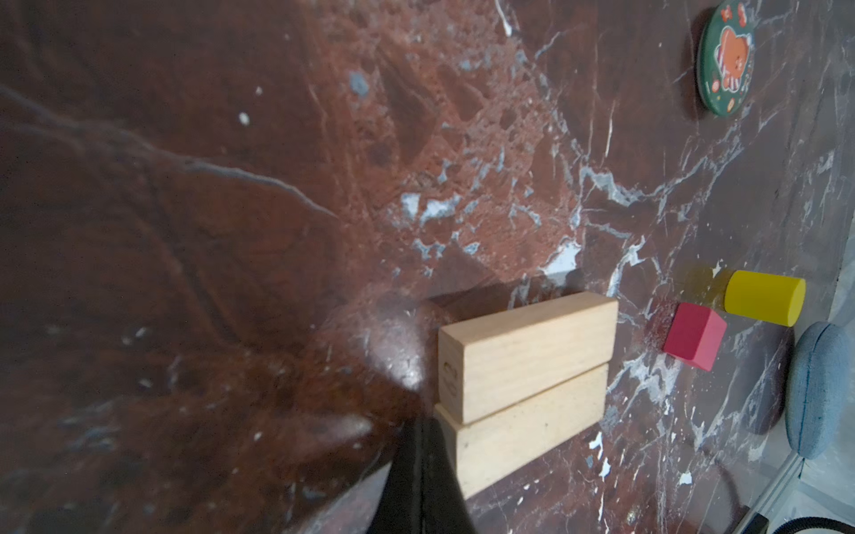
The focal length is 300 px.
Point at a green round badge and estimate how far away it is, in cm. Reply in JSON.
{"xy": [726, 50], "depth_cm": 14.2}
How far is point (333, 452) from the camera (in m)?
0.086
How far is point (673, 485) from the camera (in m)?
0.223
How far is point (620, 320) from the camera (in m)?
0.150
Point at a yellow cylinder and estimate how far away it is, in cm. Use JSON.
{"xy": [764, 297], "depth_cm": 19.6}
